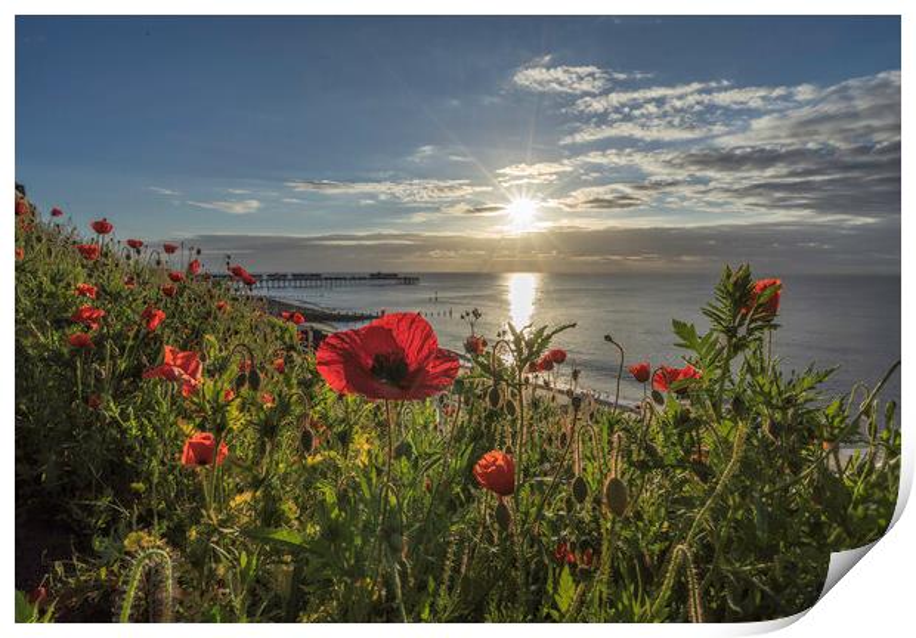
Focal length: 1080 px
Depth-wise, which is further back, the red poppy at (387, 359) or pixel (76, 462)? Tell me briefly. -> Pixel (76, 462), by depth.
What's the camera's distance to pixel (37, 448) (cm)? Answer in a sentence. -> The camera is 82.1 cm from pixel (37, 448).
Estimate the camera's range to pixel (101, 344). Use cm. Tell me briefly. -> Maybe 87.6 cm.
